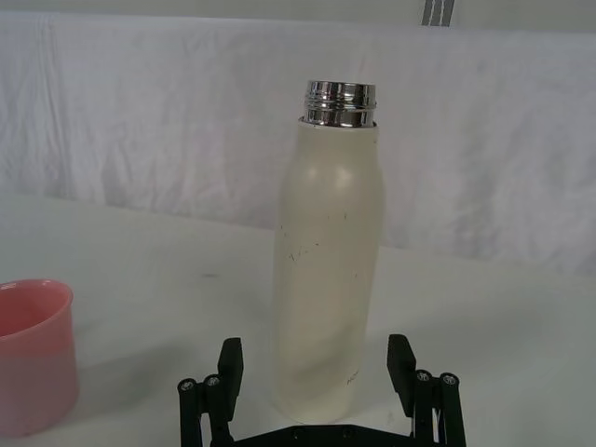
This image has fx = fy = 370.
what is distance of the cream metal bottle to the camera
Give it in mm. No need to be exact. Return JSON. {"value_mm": 196}
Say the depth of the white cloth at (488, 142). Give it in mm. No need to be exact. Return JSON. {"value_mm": 534}
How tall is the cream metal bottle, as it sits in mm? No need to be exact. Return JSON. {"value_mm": 222}
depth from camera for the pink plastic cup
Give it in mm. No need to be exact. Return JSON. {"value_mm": 226}
